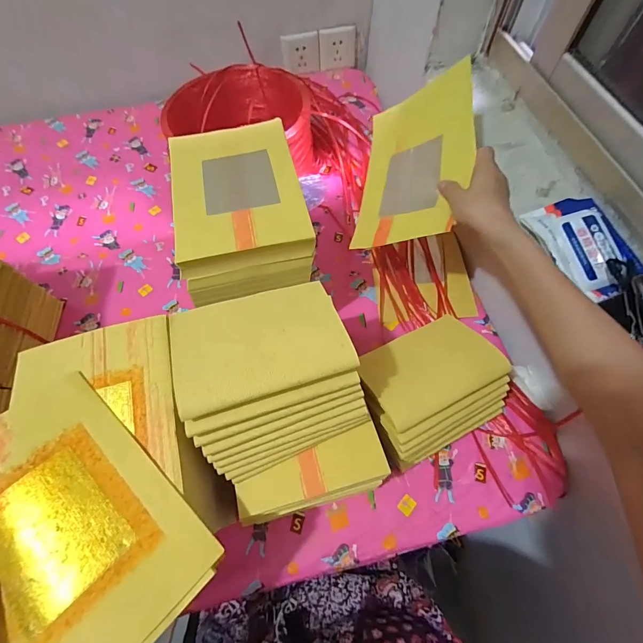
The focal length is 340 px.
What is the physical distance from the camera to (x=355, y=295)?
580 millimetres

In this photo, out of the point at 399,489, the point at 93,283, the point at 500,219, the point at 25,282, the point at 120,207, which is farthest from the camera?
the point at 120,207

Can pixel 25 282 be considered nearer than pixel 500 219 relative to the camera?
No

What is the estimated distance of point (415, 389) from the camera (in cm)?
39.1

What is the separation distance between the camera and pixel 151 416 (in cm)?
33.1

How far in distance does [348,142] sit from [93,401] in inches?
26.12

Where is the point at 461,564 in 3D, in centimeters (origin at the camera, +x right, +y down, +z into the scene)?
(37.2, 64.6, 89.9)

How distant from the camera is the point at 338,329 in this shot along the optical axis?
32.8 centimetres

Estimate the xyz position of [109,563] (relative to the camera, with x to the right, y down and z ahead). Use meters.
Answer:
(-0.169, 0.194, 0.271)

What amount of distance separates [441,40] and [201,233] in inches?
21.35

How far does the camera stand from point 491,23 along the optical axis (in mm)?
563

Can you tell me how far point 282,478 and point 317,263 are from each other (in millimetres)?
365

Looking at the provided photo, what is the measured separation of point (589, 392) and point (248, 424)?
0.989 ft

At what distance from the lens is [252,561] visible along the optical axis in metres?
0.416

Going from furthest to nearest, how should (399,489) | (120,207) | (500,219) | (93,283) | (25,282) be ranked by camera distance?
(120,207) > (93,283) > (25,282) > (399,489) > (500,219)

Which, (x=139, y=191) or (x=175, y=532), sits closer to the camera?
(x=175, y=532)

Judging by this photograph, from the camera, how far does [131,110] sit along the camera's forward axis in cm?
78.6

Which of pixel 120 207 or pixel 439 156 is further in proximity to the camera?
pixel 120 207

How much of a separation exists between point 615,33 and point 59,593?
83.0cm

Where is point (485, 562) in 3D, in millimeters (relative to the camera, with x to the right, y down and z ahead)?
(400, 587, 825)

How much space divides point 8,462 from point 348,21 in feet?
3.216

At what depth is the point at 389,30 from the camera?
0.788 m

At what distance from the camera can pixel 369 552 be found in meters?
0.417
